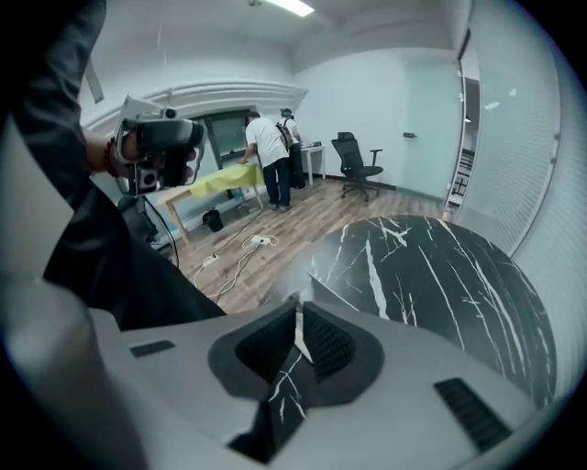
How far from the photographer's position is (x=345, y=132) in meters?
2.026

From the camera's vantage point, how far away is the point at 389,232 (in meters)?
0.345

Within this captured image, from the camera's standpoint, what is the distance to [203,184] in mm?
1376

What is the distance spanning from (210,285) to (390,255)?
53.62 inches

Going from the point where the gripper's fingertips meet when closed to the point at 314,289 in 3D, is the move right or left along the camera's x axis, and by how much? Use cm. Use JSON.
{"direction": "right", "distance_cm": 3.5}

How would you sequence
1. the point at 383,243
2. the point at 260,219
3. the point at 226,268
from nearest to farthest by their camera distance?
1. the point at 383,243
2. the point at 226,268
3. the point at 260,219

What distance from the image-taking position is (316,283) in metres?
0.245

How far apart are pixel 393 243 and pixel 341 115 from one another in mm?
2851

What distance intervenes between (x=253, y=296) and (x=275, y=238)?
0.707m

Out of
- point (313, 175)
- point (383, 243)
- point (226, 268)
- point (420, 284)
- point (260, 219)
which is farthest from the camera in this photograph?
point (313, 175)

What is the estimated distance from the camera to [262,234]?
5.275ft

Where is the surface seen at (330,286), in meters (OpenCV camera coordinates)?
(0.060, 0.103, 0.250)

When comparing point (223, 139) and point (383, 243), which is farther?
point (223, 139)

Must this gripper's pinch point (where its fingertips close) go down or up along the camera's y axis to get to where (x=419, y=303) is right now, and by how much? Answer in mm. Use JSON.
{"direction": "down", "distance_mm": 75}

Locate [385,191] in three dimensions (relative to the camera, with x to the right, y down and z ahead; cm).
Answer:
(156.9, -75.2, 221.0)

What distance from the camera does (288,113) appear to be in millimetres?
2066

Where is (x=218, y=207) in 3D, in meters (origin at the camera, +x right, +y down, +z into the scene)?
(-1.469, -0.472, 2.289)

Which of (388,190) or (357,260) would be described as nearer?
(357,260)

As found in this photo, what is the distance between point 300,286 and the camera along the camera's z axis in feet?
0.851

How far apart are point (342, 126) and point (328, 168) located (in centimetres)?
93.4

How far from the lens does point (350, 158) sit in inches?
81.34

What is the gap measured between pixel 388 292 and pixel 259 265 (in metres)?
1.156

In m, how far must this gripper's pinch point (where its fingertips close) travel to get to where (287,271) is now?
0.192

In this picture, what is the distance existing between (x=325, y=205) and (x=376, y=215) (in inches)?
29.61

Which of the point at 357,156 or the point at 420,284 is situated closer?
the point at 420,284

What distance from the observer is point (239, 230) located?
173.6 centimetres

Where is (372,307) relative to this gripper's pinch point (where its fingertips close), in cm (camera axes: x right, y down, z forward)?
(13.3, 7.6, 9.6)
